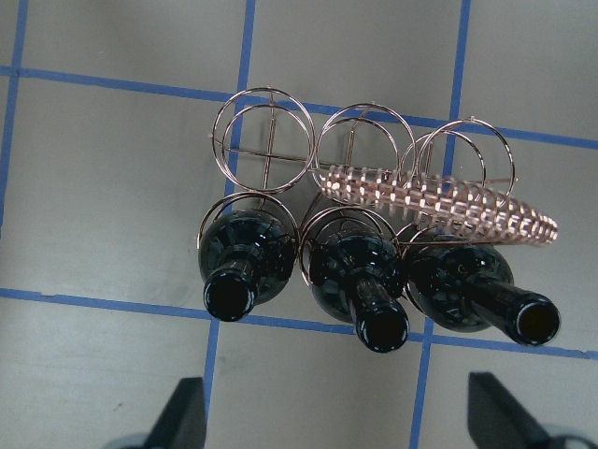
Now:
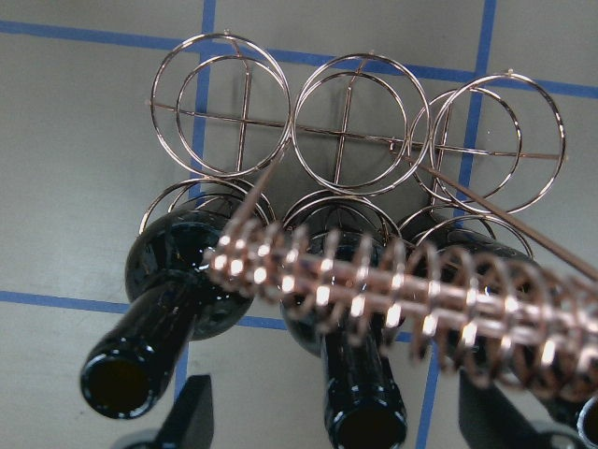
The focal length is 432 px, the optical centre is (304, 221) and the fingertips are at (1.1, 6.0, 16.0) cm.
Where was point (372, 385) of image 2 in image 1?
[385, 302]
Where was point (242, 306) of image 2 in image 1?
[280, 284]
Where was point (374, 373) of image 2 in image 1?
[385, 297]
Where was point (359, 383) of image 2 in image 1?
[376, 301]
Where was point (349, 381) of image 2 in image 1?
[369, 302]
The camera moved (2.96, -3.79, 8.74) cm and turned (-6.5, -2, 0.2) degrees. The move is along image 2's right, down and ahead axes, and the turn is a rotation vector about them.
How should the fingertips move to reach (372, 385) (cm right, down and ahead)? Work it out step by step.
In image 1: (385, 302)
Lens distortion: small
Corrected for the turn = (385, 302) rotated by (6.5, 2, -0.2) degrees = (400, 252)
Shift in y = 252 - 385 = -133 px
Pixels from centre = 252 - 221 = 31 px
Depth = (focal length · move down - pixels from centre · move ahead) / shift = (432 · (-3.79) - 31 · 8.74) / (-133) = (-1637.28 - 270.94) / (-133) = -1908.22 / (-133) = 14.3 cm
Right of the camera = (x - centre x) · depth / focal length = (372 - 304) · 14.3 / 432 = 2.3 cm
Down from the camera = (y - centre y) · depth / focal length = (385 - 221) · 14.3 / 432 = 5.4 cm
From the fingertips = (right, down, depth) - fingertips = (2.3, 5.4, 14.3) - (1.1, 6.0, 16.0) = (1.2, -0.6, -1.7) cm
Between the fingers? yes
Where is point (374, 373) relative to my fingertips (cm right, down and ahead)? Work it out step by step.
In image 1: (385, 297)
Lens distortion: small
Corrected for the turn = (385, 297) rotated by (6.5, 2, -0.2) degrees = (400, 247)
Shift in y = 247 - 373 = -126 px
Pixels from centre = 247 - 221 = 26 px
Depth = (focal length · move down - pixels from centre · move ahead) / shift = (432 · (-3.79) - 26 · 8.74) / (-126) = (-1637.28 - 227.24) / (-126) = -1864.52 / (-126) = 14.8 cm
Right of the camera = (x - centre x) · depth / focal length = (374 - 304) · 14.8 / 432 = 2.4 cm
Down from the camera = (y - centre y) · depth / focal length = (373 - 221) · 14.8 / 432 = 5.2 cm
From the fingertips = (right, down, depth) - fingertips = (2.4, 5.2, 14.8) - (1.1, 6.0, 16.0) = (1.3, -0.8, -1.2) cm
Between the fingers? yes
